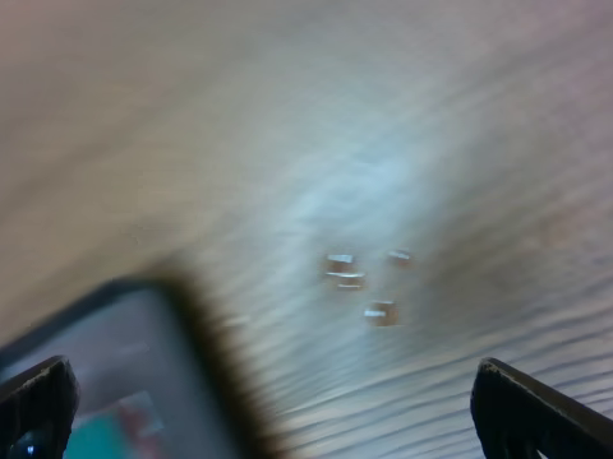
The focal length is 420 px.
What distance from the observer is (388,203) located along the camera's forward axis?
22.7 centimetres

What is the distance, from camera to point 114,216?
0.266 metres

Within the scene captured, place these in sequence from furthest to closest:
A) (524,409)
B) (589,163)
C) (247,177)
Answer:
(247,177), (589,163), (524,409)

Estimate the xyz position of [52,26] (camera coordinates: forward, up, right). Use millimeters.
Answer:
(270, 141, -175)

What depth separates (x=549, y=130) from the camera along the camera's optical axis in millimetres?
209

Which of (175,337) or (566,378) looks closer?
(566,378)

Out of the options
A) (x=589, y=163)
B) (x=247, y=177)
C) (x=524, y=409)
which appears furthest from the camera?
(x=247, y=177)

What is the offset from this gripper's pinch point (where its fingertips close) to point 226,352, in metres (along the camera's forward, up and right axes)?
(0.157, -0.041, -0.041)

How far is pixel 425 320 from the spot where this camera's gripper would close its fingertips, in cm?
14.9

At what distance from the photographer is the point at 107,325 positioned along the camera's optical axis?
266 millimetres

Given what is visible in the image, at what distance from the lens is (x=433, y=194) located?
22.2 cm

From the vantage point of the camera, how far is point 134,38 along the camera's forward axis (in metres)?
0.257

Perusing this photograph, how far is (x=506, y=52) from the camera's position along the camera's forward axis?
0.695ft

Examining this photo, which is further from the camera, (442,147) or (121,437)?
(121,437)

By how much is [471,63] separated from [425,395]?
0.175m

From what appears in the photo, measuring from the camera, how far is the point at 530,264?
213 mm

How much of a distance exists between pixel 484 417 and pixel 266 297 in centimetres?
16.3

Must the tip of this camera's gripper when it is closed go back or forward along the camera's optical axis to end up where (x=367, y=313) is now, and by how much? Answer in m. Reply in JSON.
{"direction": "forward", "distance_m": 0.137}

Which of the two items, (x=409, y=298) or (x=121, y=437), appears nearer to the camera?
(x=409, y=298)

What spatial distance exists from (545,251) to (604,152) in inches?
2.08

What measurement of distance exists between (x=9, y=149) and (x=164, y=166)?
13.1 cm

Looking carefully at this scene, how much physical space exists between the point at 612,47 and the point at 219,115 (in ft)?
0.655

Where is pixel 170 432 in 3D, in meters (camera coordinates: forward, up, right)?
(0.259, -0.131, -0.088)

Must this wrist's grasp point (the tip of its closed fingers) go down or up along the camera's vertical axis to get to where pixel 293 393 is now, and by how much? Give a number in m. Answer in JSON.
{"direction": "down", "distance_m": 0.062}

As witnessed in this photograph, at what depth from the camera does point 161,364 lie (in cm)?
25.8

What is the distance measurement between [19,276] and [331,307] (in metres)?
0.230

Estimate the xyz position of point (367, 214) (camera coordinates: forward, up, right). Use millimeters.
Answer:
(230, 8, 33)
